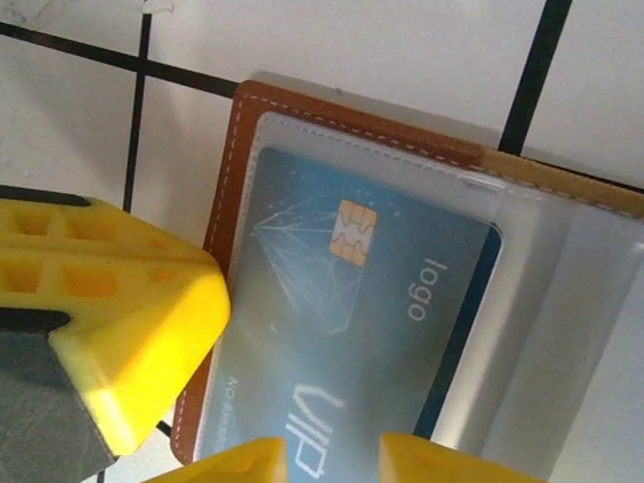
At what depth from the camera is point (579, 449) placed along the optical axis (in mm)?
80

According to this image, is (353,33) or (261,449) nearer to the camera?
(261,449)

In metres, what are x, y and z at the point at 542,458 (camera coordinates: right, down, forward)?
(0.036, 0.035, 0.083)

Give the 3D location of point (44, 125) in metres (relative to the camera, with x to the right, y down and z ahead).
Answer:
(-0.090, -0.038, 0.171)

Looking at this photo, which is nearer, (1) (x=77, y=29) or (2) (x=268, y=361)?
(2) (x=268, y=361)

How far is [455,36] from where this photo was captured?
93 millimetres

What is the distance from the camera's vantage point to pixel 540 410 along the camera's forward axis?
3.25 inches

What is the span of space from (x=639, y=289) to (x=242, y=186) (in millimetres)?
79

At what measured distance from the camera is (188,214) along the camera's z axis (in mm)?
137

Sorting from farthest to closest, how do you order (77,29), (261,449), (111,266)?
(77,29) → (111,266) → (261,449)

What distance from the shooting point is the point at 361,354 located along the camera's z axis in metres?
0.101

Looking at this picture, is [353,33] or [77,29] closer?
[353,33]

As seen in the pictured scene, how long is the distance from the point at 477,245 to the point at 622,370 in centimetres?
2.8

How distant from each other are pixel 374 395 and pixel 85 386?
0.053m

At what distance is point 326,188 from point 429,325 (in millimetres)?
33

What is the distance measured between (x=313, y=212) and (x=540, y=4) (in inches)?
2.06

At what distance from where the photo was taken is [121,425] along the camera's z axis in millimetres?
97

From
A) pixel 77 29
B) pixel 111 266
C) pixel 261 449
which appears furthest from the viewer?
pixel 77 29

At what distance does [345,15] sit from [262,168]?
0.113ft

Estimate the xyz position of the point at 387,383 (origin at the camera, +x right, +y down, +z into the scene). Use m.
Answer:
(0.012, 0.027, 0.098)

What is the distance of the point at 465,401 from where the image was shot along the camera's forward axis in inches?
3.54

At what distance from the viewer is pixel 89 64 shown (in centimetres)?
15.4

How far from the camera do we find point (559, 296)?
0.080 metres
